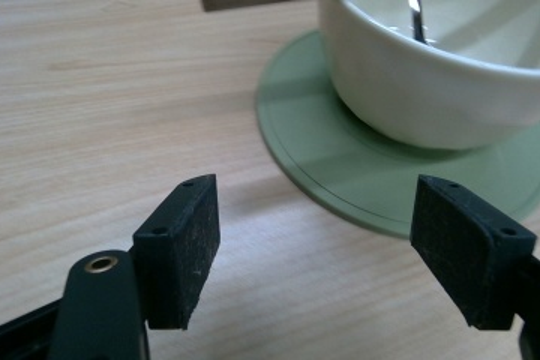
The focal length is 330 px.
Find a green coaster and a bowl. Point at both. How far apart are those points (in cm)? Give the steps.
Green coaster: pixel (354, 168), depth ≈ 15.2 cm
Bowl: pixel (450, 93), depth ≈ 10.5 cm
Difference in the image plane ≈ 3.1 cm
Depth difference = 15.2 − 10.5 = 4.7 cm
Distance = √(difference in the image plane² + depth difference²) = √(3.1² + 4.7²) = 5.6 cm
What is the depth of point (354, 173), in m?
0.150
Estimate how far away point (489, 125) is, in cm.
11.7
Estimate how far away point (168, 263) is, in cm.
6.6
